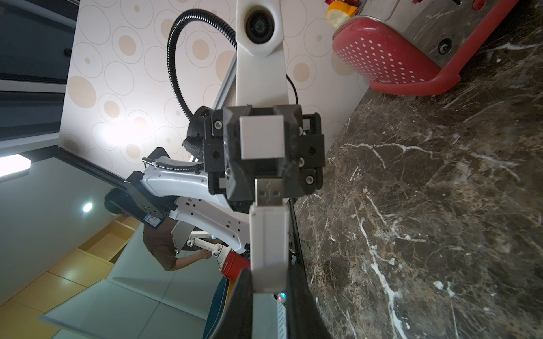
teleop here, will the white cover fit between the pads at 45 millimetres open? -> Yep
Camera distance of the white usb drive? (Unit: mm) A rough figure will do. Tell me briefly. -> Looks like 86 millimetres.
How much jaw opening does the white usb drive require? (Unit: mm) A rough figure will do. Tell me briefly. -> roughly 17 millimetres
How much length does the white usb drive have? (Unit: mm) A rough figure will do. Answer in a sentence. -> It comes to about 51 millimetres.
